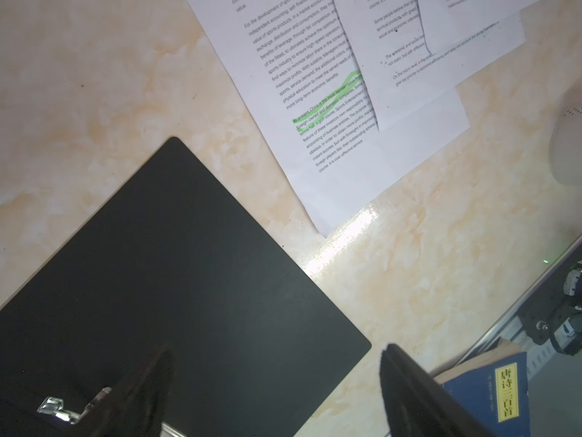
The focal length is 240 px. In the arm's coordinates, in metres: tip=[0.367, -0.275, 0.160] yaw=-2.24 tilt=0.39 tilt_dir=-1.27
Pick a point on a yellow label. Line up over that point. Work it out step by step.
Yellow label: pixel (506, 374)
Spot straight below the gripper: (237, 251)
Gap right in the picture ~ 0.353 m
Gap up in the picture ~ -0.177 m
Picture right, in the arm's axes = (cos(yaw), sin(yaw)) = (cos(-2.24), sin(-2.24)) = (-0.620, -0.784)
Picture up, in the arm's axes = (-sin(yaw), cos(yaw)) = (0.784, -0.620)
Move = gap right * picture right + gap up * picture up = 0.353 * (-0.620, -0.784) + (-0.177) * (0.784, -0.620) = (-0.358, -0.167) m
Target = tip + move = (0.367, -0.275) + (-0.358, -0.167) = (0.009, -0.442) m
Distance to move = sqrt((-0.358)**2 + (-0.167)**2) = 0.395 m
Already lined up (within 0.02 m)? 0.395 >= 0.02, so no
